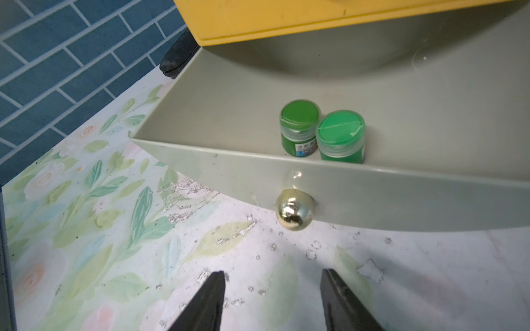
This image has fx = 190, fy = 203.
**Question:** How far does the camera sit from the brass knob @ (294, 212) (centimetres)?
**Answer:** 10.1 cm.

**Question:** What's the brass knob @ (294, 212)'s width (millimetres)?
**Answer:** 22 mm.

